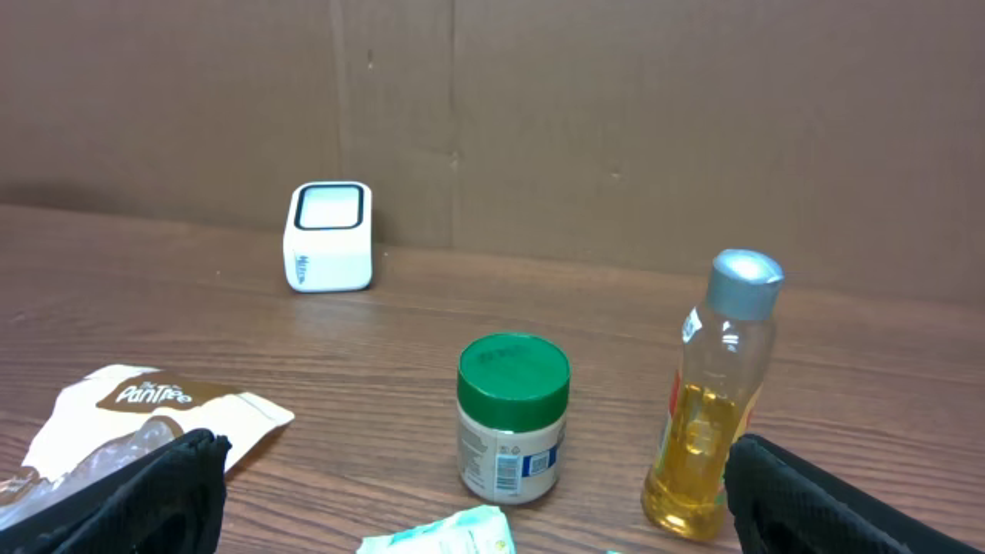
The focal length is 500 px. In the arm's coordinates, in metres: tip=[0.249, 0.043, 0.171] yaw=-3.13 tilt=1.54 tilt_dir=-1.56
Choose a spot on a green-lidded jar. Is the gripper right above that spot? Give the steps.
Green-lidded jar: pixel (516, 419)
Where the gripper would land: below the picture
Gap right in the picture ≈ 0.019 m
Gap up in the picture ≈ 0.136 m
Picture right, in the arm's axes = (cos(yaw), sin(yaw)) = (cos(-3.13), sin(-3.13)) = (-1.000, -0.012)
Picture up, in the arm's axes = (-sin(yaw), cos(yaw)) = (0.012, -1.000)
Move = gap right × picture right + gap up × picture up = 0.019 × (-1.000, -0.012) + 0.136 × (0.012, -1.000) = (-0.017, -0.136) m
New position = tip + move = (0.249, 0.043) + (-0.017, -0.136) = (0.232, -0.093) m
Distance to move = √((-0.017)² + (-0.136)²) = 0.137 m
Lined up (within 0.02 m)? 0.137 ≥ 0.02, so no
